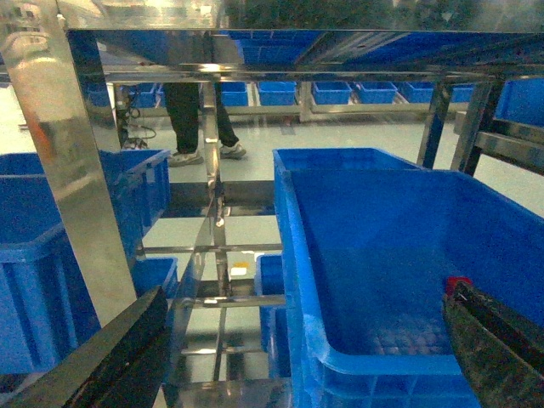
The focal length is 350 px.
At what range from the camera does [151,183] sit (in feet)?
2.753

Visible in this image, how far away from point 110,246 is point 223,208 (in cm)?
78.1

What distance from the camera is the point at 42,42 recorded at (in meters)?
0.184

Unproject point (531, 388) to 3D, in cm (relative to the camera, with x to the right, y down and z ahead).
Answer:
(5.3, 3.7, 7.3)

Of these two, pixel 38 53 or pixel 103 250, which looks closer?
pixel 38 53

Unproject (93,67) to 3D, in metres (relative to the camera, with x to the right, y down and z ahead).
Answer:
(-0.115, -0.090, 0.211)

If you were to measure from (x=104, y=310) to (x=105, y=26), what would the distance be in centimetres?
21.1

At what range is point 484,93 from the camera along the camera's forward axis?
0.904 meters

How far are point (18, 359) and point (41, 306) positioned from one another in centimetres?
7.8

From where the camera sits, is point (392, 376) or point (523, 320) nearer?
point (523, 320)

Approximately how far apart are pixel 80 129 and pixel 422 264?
0.582 metres

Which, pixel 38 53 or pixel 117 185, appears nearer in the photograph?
pixel 38 53

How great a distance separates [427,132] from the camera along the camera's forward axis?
1.006m

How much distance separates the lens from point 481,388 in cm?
8.8

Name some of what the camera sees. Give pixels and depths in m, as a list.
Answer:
- shelf (72,170): 0.221 m

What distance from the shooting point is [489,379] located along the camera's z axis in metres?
0.084

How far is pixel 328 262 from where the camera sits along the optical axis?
0.631 m

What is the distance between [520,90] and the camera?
36.20 inches
